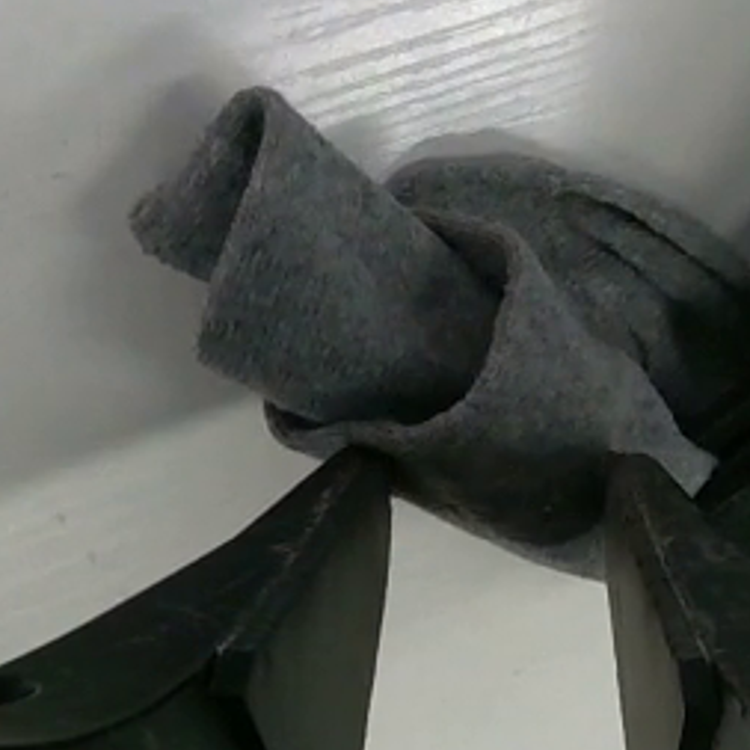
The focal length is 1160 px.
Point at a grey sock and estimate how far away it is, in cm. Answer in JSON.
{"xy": [502, 324], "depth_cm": 14.0}
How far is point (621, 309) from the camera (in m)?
0.18
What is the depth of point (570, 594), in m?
0.22
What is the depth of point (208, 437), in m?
0.17
